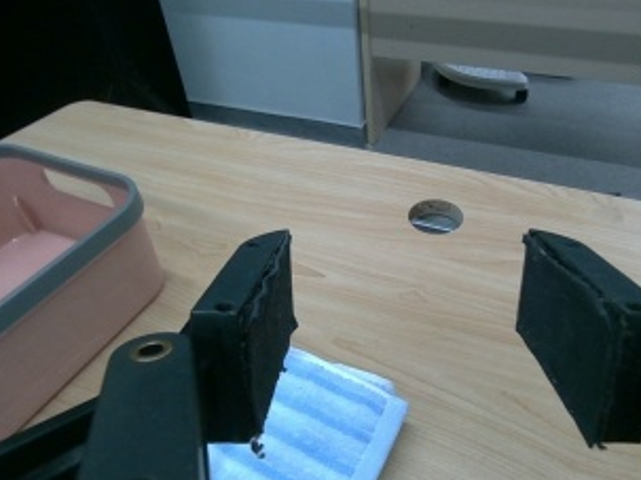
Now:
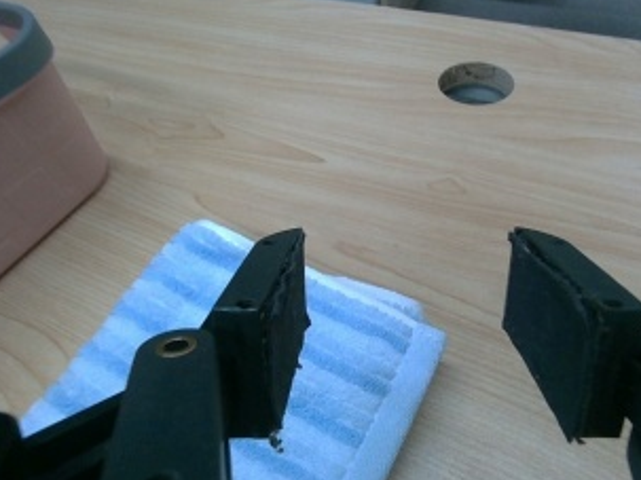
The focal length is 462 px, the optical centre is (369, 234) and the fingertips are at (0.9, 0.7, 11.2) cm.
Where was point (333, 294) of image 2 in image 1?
[333, 376]
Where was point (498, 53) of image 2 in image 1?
[452, 193]
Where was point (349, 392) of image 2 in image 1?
[345, 441]
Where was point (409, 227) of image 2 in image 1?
[385, 327]
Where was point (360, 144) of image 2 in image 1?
[350, 264]
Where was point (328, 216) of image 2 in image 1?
[328, 319]
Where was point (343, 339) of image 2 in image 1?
[342, 406]
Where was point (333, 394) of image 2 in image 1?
[334, 442]
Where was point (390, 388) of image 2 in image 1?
[372, 437]
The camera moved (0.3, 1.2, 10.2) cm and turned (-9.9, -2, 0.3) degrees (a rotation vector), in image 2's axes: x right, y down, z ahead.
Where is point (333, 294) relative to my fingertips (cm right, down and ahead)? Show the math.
Match in image 1: (333, 376)
Lens distortion: small, but there's too little parallax to triangulate reliably
Depth by eye ≈ 18.1 cm
Right of the camera = (x − centre x) × depth ÷ focal length = (333 − 369) × 18.1 ÷ 462 = -1.4 cm
Down from the camera = (y − centre y) × depth ÷ focal length = (294 − 234) × 18.1 ÷ 462 = 2.4 cm
Offset = (right, down, depth) − fingertips = (-1.4, 2.4, 18.1) − (0.9, 0.7, 11.2) = (-2.3, 1.7, 6.9) cm
Between the fingers? no
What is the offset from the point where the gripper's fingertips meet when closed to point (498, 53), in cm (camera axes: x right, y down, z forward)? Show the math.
Match in image 1: (452, 193)
Lens distortion: small
Without the rotation = (452, 193) rotated by (9.9, 2, -0.3) degrees = (471, 109)
Parallax in y = 109 − 53 = 56 px
Pixels from centre = 109 − 234 = -125 px
Depth = (focal length × move down − pixels from centre × move ahead) ÷ parallax = (462 × 1.2 − (-125) × 10.2) ÷ 56 = (554.4 − (-1275)) ÷ 56 = 1829.4 ÷ 56 = 32.7 cm
Right of the camera = (x − centre x) × depth ÷ focal length = (498 − 369) × 32.7 ÷ 462 = 9.1 cm
Down from the camera = (y − centre y) × depth ÷ focal length = (53 − 234) × 32.7 ÷ 462 = -12.8 cm
Offset = (right, down, depth) − fingertips = (9.1, -12.8, 32.7) − (0.9, 0.7, 11.2) = (8.2, -13.5, 21.5) cm
Between the fingers? no
